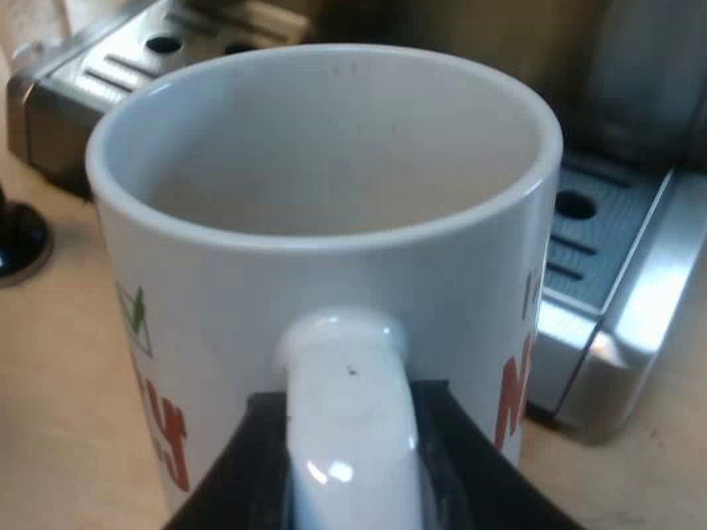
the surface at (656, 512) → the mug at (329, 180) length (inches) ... 8.6
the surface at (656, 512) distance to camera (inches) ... 12.7
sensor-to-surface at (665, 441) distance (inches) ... 13.5
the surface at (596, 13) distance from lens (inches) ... 13.5
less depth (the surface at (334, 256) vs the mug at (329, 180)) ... surface at (334, 256)
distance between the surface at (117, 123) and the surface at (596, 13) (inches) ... 10.0
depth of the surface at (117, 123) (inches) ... 5.9
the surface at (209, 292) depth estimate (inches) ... 4.7
